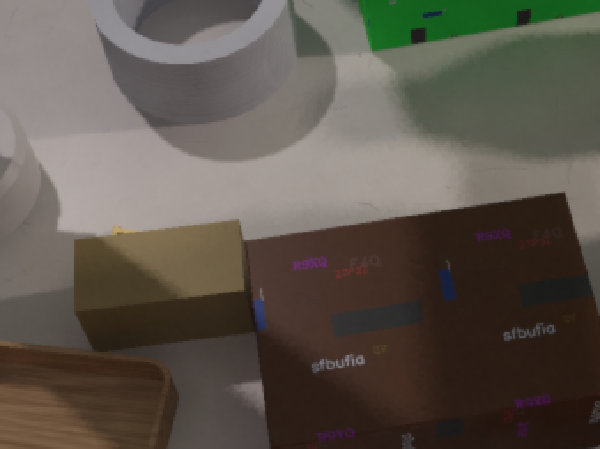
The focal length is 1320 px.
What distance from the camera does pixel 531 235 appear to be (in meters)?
0.56

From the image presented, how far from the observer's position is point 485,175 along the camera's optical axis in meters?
0.65

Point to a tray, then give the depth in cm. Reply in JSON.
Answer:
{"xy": [52, 430], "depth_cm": 59.1}

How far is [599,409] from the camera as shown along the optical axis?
1.738 ft

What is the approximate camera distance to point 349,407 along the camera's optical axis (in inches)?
20.61

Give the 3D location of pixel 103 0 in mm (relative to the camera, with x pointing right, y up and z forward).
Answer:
(-95, 110, 661)

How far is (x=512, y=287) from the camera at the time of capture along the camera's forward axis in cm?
54.5

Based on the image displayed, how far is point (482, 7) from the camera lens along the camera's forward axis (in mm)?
675

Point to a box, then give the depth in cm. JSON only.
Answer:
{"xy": [429, 345], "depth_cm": 53.5}

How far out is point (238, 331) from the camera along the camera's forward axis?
1.997ft

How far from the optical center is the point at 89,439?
1.927ft
